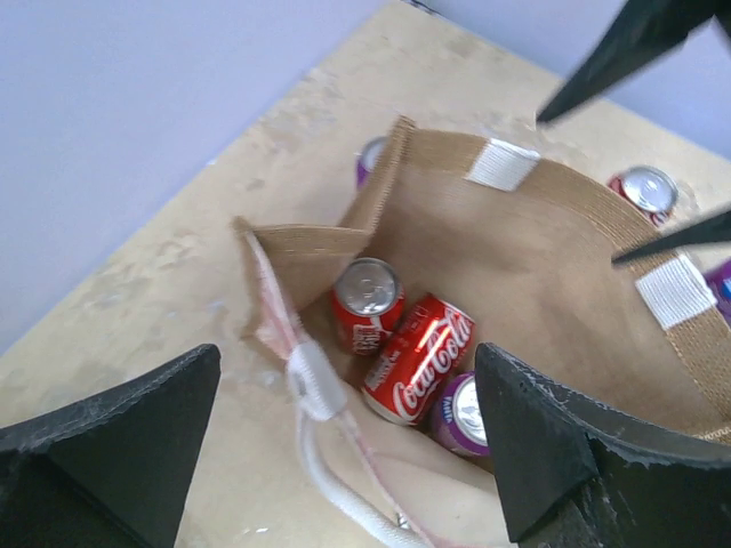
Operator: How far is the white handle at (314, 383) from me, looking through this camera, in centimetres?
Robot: roughly 21.1 cm
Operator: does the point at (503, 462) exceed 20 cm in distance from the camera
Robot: no
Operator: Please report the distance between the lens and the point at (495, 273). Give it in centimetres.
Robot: roughly 39.5 cm
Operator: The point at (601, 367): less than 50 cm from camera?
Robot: yes
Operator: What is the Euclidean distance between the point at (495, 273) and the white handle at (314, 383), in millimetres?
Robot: roughly 236 mm
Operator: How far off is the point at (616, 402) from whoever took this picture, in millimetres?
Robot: roughly 305 mm
